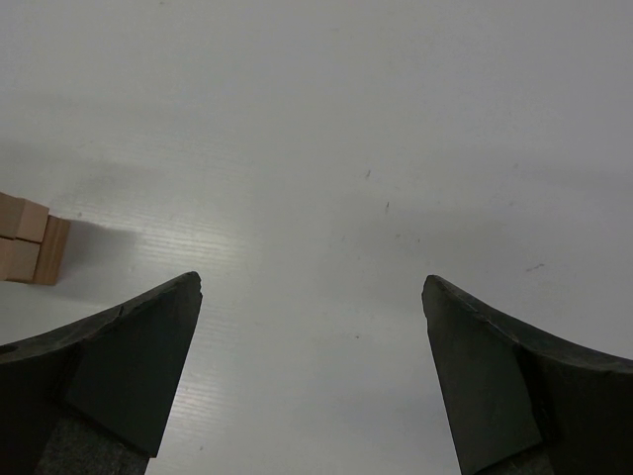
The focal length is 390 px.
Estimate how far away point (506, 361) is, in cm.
8.0
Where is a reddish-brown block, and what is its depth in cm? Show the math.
Location: (57, 228)
Edge pixels: (43, 284), (59, 219)
Size in the image = √((59 - 43)² + (284 - 219)²) = 67 px
True size ≈ 5.8 cm
Distance = focal length × true size / size in the image = 390 × 5.8 / 67 = 33.8 cm
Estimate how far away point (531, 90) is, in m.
0.394
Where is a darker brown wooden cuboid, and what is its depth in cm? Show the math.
Location: (34, 237)
Edge pixels: (28, 282), (35, 203)
Size in the image = √((35 - 28)² + (282 - 203)²) = 79 px
True size ≈ 6.4 cm
Distance = focal length × true size / size in the image = 390 × 6.4 / 79 = 31.6 cm
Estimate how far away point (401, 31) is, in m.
0.401
